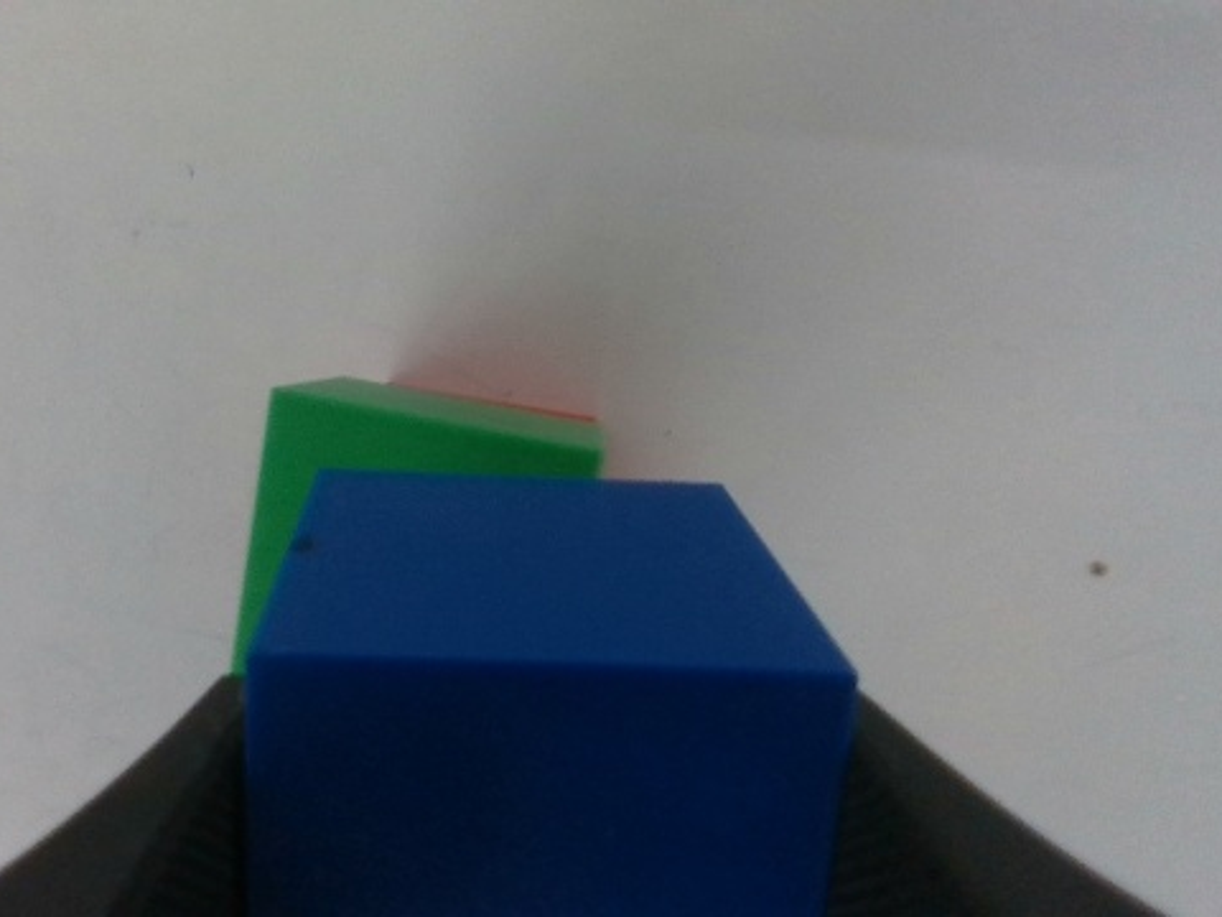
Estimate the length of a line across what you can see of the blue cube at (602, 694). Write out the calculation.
Actual size ≈ 5.4 cm
Endpoints: (248, 694), (854, 694)
Size in the image = 854 - 248 = 606 px
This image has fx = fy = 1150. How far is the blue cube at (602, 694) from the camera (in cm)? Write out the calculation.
Depth = focal length * actual size / size in the image = 1150 * 5.4 / 606 = 10.2 cm
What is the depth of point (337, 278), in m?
0.27
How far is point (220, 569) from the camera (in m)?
0.27
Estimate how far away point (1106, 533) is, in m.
0.25
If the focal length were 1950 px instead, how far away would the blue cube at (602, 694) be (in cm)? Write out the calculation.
Depth = focal length * actual size / size in the image = 1950 * 5.4 / 606 = 17.4 cm
